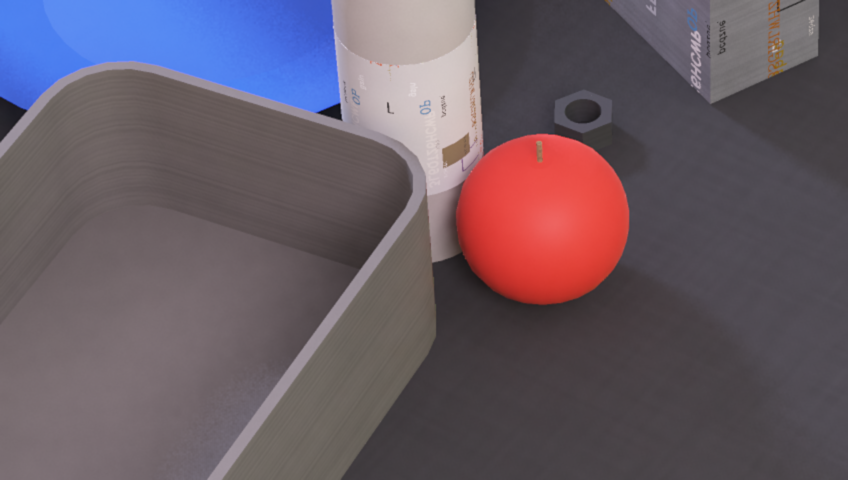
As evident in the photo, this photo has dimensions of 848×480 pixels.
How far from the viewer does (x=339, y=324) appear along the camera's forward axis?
59.74 inches

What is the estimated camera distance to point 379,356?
5.139 ft

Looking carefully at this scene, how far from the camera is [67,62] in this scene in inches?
69.18

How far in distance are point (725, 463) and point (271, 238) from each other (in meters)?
0.237

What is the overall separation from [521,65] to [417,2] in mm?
196

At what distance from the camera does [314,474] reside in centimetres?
153.8

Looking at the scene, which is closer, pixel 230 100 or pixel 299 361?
pixel 299 361

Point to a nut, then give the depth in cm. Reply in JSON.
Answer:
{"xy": [587, 112], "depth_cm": 171.4}

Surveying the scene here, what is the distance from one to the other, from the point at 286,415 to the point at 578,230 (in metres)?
0.169

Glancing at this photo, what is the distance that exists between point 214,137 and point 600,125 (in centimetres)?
17.9

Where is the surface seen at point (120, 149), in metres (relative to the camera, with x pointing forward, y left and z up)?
(1.665, 0.133, 0.040)

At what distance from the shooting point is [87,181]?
1.669m

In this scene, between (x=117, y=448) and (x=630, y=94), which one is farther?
(x=630, y=94)

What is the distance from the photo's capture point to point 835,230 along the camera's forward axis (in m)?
1.657

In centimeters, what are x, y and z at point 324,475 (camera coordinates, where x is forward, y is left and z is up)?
(154.9, 4.1, -9.6)

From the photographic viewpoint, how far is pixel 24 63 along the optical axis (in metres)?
1.749

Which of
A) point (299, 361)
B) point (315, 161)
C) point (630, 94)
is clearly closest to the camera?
point (299, 361)

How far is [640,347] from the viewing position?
161.2cm
